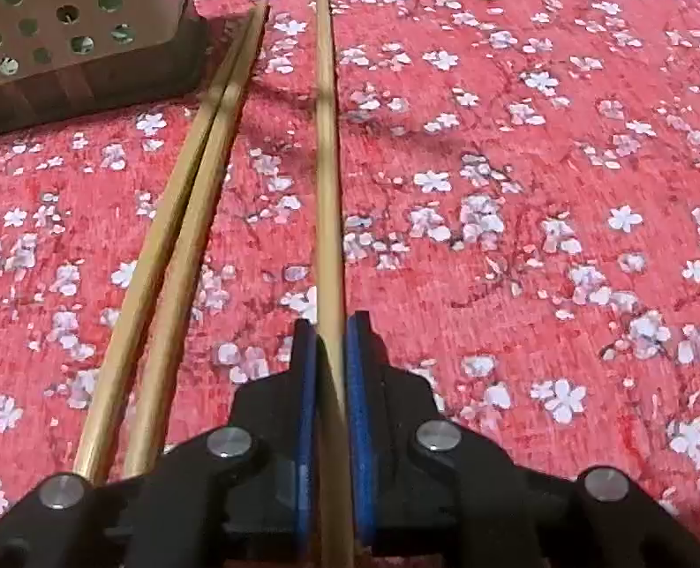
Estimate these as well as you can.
Need the closer of the spot at pixel x=489, y=10 and the spot at pixel x=381, y=512 to the camera. the spot at pixel x=381, y=512
Need the closer of the spot at pixel x=589, y=355 and the spot at pixel x=275, y=213 to the camera. the spot at pixel x=589, y=355
Need the closer of the spot at pixel x=184, y=317 and the spot at pixel x=406, y=406 to the camera. the spot at pixel x=406, y=406
